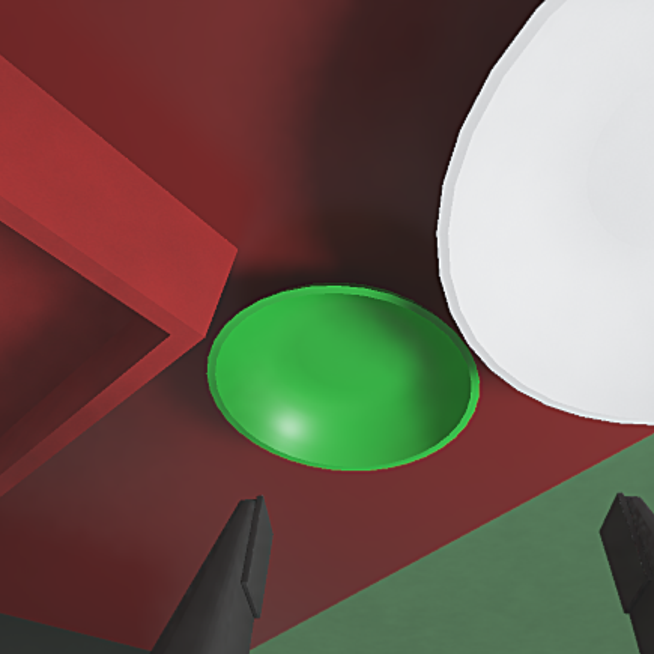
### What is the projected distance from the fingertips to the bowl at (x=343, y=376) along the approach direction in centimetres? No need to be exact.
10 cm

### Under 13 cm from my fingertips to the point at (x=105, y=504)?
No

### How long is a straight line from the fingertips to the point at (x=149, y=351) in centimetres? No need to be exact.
10 cm

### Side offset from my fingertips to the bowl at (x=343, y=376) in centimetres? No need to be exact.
Left by 3 cm

